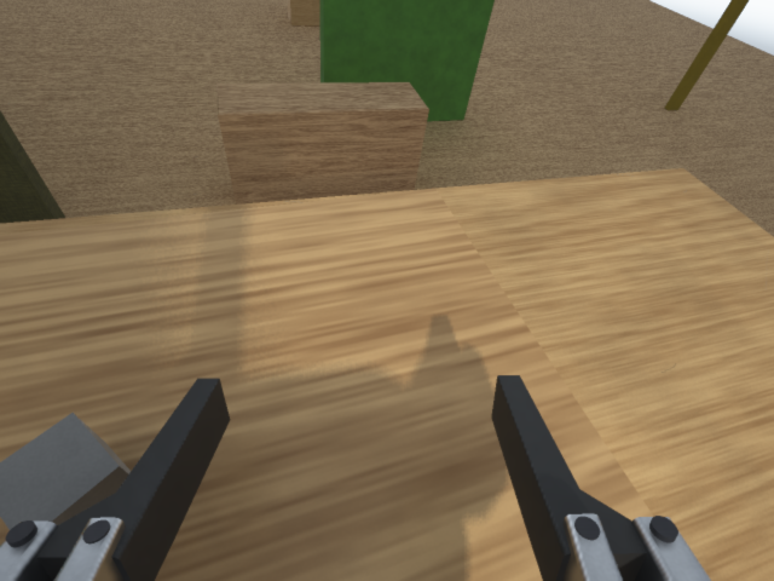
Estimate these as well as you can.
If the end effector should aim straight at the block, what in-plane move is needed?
Left: 7.9 centimeters; down: 0.4 centimeters
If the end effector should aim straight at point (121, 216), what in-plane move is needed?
Left: 13.1 centimeters; up: 2.7 centimeters
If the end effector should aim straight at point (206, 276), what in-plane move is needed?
Left: 7.7 centimeters; up: 0.8 centimeters
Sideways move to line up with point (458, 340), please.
Right: 4.1 centimeters
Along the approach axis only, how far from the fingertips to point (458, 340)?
Approximately 5.3 centimeters
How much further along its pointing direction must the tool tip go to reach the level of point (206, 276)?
Approximately 7.4 centimeters
